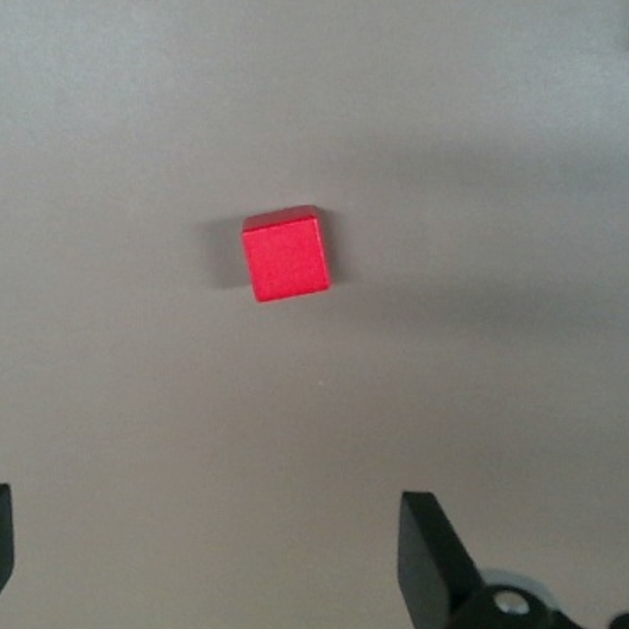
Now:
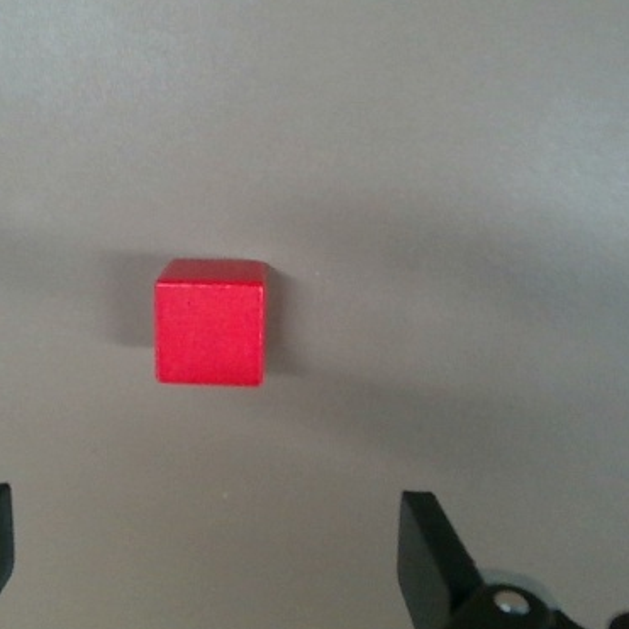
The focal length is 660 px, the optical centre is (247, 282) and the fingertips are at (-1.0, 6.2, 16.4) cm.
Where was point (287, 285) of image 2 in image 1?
[332, 217]
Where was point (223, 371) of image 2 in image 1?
[301, 284]
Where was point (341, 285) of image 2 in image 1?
[371, 208]
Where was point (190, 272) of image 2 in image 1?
[263, 221]
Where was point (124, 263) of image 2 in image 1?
[213, 229]
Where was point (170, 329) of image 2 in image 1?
[258, 263]
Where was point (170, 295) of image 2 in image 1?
[253, 239]
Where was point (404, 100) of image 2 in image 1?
[387, 61]
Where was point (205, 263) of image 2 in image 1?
[271, 214]
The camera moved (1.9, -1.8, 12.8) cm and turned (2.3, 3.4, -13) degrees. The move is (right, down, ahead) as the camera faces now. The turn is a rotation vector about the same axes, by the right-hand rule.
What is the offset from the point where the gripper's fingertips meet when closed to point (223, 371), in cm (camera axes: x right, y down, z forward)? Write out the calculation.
Same point in image 1: (301, 284)
Lens distortion: small
With the camera's turn undone = (301, 284) rotated by (-2.3, -3.4, 13) degrees = (257, 318)
Parallax in y = 318 - 371 = -53 px
Pixels from centre = 318 - 282 = 36 px
Depth = (focal length × move down - pixels from centre × move ahead) / parallax = (660 × (-1.8) - 36 × 12.8) / (-53) = (-1188 - 460.8) / (-53) = -1648.8 / (-53) = 31.1 cm
Right of the camera = (x - centre x) × depth / focal length = (223 - 247) × 31.1 / 660 = -1.1 cm
Down from the camera = (y - centre y) × depth / focal length = (371 - 282) × 31.1 / 660 = 4.2 cm
Offset = (right, down, depth) - fingertips = (-1.1, 4.2, 31.1) - (-1.0, 6.2, 16.4) = (-0.1, -2.0, 14.7) cm
Would closing now pinch that exact spot? no
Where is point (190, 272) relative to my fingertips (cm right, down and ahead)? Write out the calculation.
Same point in image 1: (263, 221)
Lens distortion: small
With the camera's turn undone = (263, 221) rotated by (-2.3, -3.4, 13) degrees = (234, 248)
Parallax in x = 234 - 190 = 44 px
Pixels from centre = 234 - 247 = -13 px
Depth = (focal length × move right - pixels from centre × move ahead) / parallax = (660 × 1.9 - (-13) × 12.8) / 44 = (1254 - (-166.4)) / 44 = 1420.4 / 44 = 32.3 cm
Right of the camera = (x - centre x) × depth / focal length = (190 - 247) × 32.3 / 660 = -2.8 cm
Down from the camera = (y - centre y) × depth / focal length = (272 - 282) × 32.3 / 660 = -0.5 cm
Offset = (right, down, depth) - fingertips = (-2.8, -0.5, 32.3) - (-1.0, 6.2, 16.4) = (-1.8, -6.7, 15.9) cm
Would closing now pinch that exact spot? no
